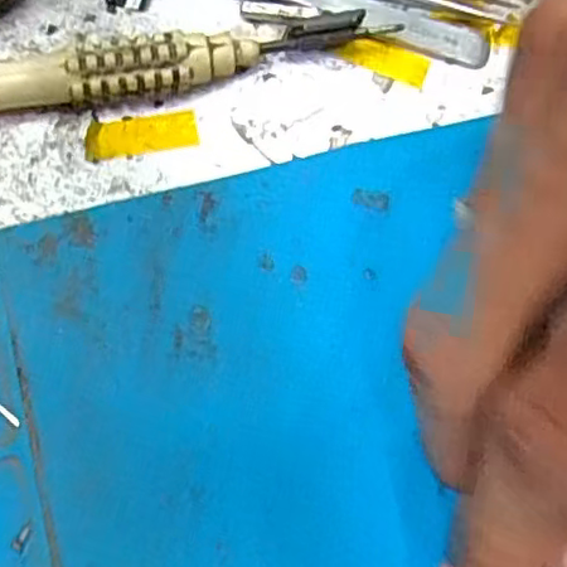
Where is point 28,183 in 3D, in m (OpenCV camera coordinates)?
(-0.056, -0.022, 0.163)

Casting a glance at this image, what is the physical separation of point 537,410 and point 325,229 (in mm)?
74

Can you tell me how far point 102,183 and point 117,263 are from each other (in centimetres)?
2.1

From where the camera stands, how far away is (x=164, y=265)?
15.8 centimetres

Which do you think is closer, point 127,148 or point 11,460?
point 11,460

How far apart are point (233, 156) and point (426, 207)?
4.4 cm

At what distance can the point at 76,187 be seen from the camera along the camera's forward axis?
16.4cm

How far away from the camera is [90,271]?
15.5 cm

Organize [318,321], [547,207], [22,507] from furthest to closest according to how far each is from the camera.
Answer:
[318,321] → [22,507] → [547,207]

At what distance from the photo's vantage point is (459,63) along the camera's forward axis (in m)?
0.190

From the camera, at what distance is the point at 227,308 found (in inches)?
6.19

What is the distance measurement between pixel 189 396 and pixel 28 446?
0.032 metres

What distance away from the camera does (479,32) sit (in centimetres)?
19.4

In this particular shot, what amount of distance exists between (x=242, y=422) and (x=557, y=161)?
7.6cm

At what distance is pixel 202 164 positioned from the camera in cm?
17.1

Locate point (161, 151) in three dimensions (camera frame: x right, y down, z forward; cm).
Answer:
(-2.7, -3.0, 17.0)

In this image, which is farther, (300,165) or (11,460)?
(300,165)

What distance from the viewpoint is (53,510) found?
0.137 metres

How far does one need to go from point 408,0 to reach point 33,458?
0.457 ft

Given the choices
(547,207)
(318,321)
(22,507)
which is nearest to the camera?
(547,207)

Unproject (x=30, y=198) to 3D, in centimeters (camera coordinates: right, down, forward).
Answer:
(-5.5, -1.9, 16.2)

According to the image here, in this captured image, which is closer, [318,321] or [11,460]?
[11,460]

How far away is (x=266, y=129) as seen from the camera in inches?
6.94
